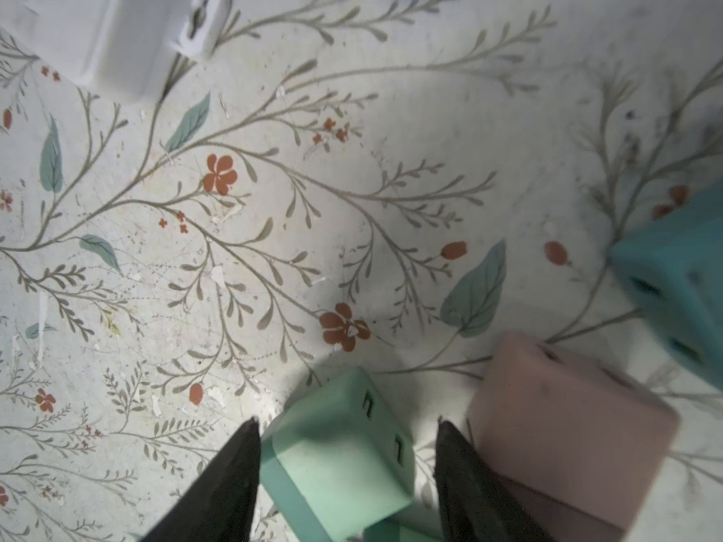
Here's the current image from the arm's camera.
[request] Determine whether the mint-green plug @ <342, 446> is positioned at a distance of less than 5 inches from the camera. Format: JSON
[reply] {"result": true}
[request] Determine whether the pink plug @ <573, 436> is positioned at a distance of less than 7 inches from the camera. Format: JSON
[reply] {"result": true}
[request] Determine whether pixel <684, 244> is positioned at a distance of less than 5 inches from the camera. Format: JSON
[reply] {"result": true}
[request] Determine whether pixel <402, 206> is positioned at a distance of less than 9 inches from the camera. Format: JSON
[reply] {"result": true}
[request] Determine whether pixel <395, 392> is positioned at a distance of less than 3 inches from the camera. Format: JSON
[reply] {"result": false}
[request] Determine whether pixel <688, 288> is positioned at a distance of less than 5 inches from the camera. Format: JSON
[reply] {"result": true}
